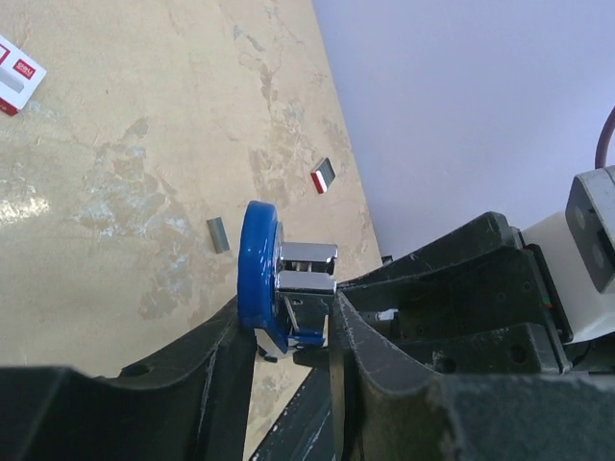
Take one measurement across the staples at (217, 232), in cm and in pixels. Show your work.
Physical size ~ 3.5 cm
Edges: (213, 219), (223, 252)
Size in the image = sqrt((223 - 213)**2 + (252 - 219)**2) = 34 px
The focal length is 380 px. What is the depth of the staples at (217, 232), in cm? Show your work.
Distance = focal length * physical size / size in the image = 380 * 3.5 / 34 = 39.1 cm
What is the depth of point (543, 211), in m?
0.72
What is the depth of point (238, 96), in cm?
46.4
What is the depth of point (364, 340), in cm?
9.1
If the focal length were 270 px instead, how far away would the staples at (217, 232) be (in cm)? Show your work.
Distance = focal length * physical size / size in the image = 270 * 3.5 / 34 = 27.8 cm
